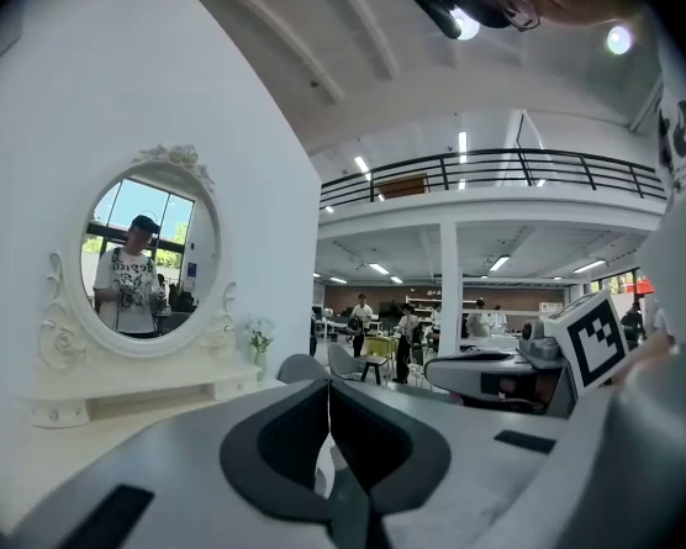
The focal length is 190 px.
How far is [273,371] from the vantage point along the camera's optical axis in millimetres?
874

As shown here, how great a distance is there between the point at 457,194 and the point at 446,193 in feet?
0.563

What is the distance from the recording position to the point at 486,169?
276.2 centimetres

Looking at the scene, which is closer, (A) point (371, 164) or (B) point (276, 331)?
(B) point (276, 331)

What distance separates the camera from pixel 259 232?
0.818 meters

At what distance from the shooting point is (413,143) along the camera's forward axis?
148.22 inches

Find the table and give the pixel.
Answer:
(143, 399)

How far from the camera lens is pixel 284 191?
977 millimetres

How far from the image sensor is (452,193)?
2.616 metres

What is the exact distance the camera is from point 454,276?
2.428 metres

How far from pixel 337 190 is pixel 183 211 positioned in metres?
3.555

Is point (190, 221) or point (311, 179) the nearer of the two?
point (190, 221)

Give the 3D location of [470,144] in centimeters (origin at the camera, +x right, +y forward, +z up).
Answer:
(293.8, 342.8, 300.4)

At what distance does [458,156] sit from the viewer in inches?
110.42

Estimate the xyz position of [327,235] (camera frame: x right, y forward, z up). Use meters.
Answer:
(-0.296, 3.607, 0.776)

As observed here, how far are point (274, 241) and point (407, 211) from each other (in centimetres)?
262.8

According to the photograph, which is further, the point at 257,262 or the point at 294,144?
the point at 294,144

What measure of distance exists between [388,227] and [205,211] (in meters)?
2.847
